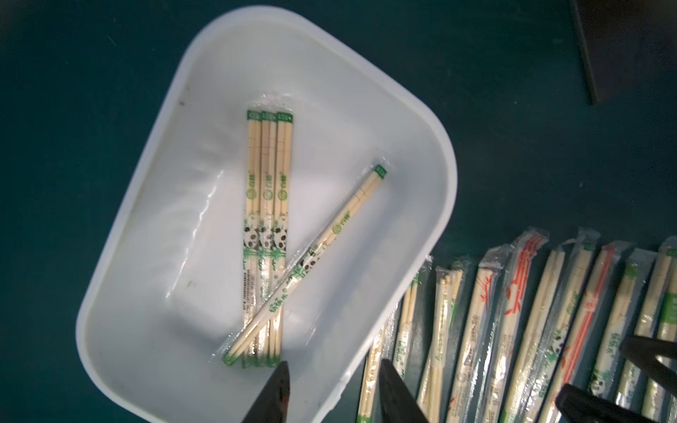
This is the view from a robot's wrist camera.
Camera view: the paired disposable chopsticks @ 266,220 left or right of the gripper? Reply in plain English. It's left for the paired disposable chopsticks @ 266,220.
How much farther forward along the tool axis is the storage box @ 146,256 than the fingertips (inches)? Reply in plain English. 3.4 inches forward.
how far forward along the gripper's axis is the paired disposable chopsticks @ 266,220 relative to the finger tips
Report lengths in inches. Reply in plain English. About 4.4 inches along the axis.
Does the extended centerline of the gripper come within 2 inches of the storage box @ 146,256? No.
